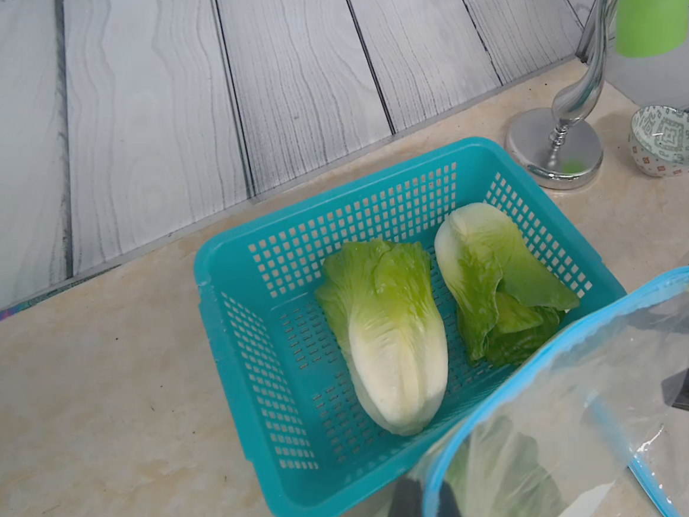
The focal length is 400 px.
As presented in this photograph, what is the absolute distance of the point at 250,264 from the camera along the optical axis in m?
0.415

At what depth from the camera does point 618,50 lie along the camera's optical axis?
0.450 meters

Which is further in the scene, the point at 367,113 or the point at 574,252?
the point at 367,113

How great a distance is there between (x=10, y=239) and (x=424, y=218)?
0.417 meters

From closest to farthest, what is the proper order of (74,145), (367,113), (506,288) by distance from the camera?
(506,288)
(74,145)
(367,113)

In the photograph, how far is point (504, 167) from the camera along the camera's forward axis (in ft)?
1.354

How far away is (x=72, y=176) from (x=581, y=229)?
1.884 ft

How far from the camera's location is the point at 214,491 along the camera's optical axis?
38.3cm

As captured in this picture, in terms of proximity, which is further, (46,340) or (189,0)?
(46,340)

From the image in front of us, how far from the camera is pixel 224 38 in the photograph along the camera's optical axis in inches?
17.58

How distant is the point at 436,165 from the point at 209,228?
0.298m

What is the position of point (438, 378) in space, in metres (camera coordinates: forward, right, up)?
(0.341, 0.084, -0.099)

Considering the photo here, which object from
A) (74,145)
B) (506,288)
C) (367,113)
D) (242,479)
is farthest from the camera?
(367,113)

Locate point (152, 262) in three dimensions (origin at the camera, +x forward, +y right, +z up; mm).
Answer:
(524, -222, -7)

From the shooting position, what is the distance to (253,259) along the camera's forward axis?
41.4cm

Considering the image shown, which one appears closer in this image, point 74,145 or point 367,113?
point 74,145

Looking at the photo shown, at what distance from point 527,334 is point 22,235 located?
1.643 feet

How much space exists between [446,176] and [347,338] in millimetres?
208

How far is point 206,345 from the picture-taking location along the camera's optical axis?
0.461 meters

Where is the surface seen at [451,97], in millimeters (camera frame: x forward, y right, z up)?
(618, 173, 237)

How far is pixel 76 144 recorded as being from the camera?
435mm

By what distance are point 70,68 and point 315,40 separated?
0.235 meters

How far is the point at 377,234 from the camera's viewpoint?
1.502ft
